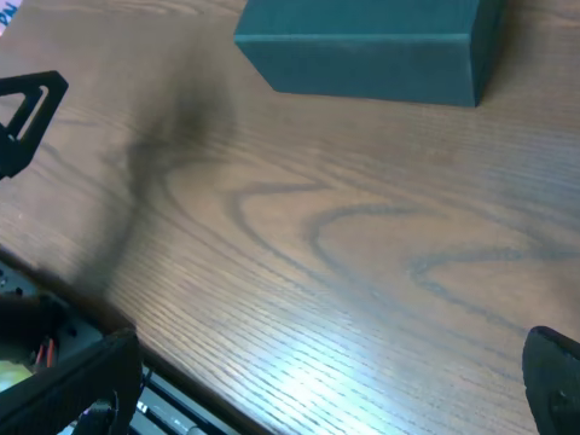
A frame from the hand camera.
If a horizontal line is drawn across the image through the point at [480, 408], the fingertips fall above it.
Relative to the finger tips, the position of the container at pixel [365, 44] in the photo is higher.
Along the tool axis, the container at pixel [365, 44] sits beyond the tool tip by 24 cm.
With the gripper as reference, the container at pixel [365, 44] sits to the right.
